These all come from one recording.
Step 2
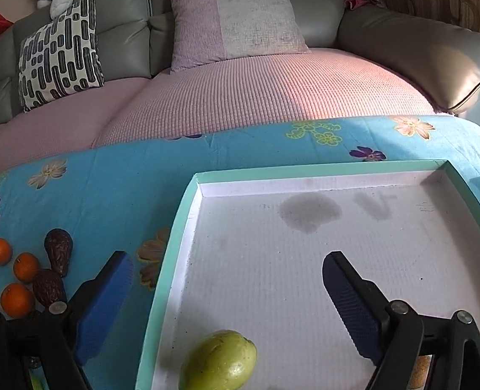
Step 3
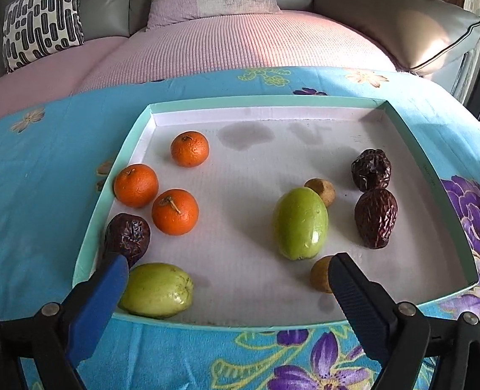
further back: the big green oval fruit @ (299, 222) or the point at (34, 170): The point at (34, 170).
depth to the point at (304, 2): 74.3cm.
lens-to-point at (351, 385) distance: 12.2cm.
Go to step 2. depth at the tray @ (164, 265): 18.5cm.
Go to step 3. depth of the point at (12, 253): 18.6cm.
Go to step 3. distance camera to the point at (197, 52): 45.1cm.
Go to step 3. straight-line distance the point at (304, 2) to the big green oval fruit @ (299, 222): 95.2cm.
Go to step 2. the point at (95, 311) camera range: 6.9cm.
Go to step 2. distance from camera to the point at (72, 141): 48.3cm.
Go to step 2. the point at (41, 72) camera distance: 64.3cm.
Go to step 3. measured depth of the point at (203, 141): 23.5cm.
